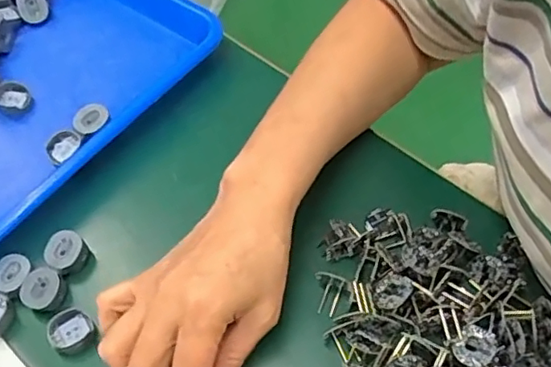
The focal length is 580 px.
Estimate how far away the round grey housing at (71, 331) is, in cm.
38.4
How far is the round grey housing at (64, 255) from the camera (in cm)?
40.9
